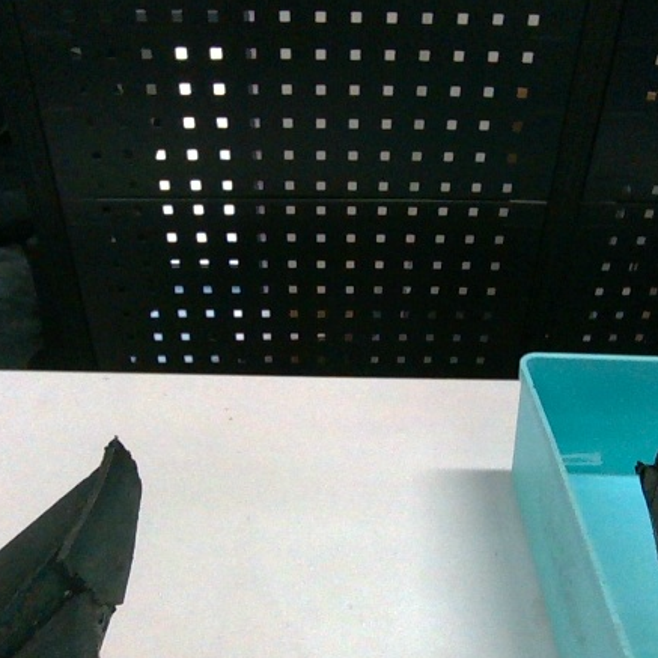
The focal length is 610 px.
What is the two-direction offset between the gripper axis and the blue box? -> Move the gripper 0.100 m to the right and 0.157 m down.
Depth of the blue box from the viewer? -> Close to 0.260 m.
